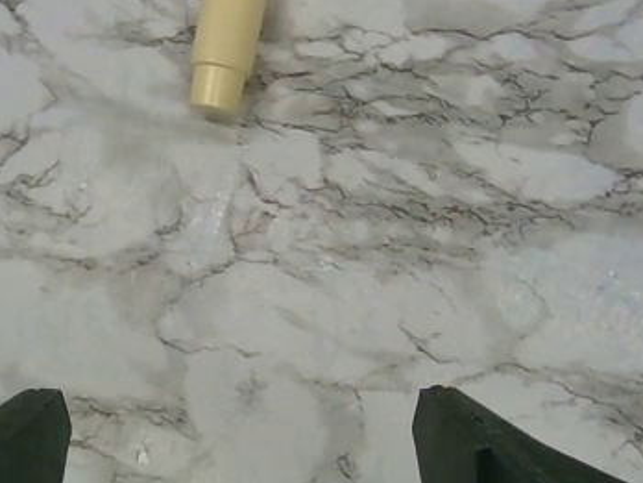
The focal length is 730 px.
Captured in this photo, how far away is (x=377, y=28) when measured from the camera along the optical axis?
383mm

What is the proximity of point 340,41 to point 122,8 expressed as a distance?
0.402ft

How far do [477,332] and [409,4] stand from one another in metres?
0.168

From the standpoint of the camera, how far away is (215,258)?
1.234 feet

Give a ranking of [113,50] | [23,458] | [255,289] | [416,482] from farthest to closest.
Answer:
1. [113,50]
2. [255,289]
3. [416,482]
4. [23,458]

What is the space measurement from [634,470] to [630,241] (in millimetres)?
107

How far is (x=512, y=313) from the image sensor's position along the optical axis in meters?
0.354

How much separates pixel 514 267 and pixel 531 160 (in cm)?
5.3

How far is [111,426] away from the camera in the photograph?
37.1 cm

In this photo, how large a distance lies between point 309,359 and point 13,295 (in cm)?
16.8

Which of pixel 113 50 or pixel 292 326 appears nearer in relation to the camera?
pixel 292 326

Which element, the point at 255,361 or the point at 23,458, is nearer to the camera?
the point at 23,458

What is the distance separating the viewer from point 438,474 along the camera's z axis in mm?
132

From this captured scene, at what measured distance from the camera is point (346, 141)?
1.235 feet

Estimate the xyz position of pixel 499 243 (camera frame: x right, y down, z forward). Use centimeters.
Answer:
(8.6, 0.2, 35.9)

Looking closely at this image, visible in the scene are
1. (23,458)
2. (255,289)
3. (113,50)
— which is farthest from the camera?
(113,50)

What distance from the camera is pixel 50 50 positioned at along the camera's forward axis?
15.93 inches

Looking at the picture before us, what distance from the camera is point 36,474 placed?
0.123 metres

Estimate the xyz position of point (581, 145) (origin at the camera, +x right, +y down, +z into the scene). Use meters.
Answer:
(0.124, -0.045, 0.362)

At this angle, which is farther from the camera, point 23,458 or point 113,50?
point 113,50

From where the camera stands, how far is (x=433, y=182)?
368 millimetres

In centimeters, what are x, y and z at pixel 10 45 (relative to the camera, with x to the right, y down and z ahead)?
(-17.6, -11.0, 40.8)

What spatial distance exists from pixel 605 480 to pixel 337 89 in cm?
30.7
